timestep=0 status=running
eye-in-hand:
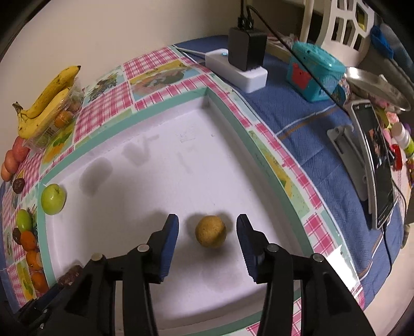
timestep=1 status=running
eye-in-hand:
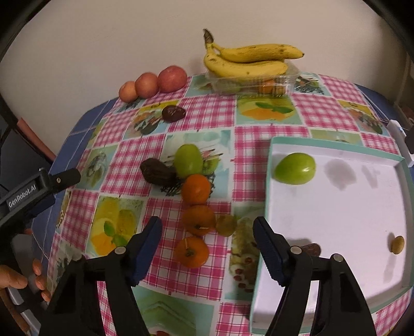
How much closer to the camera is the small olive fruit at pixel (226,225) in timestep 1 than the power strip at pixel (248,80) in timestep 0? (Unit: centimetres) 3 cm
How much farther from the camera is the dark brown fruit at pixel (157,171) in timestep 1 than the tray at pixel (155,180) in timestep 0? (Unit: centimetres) 6 cm
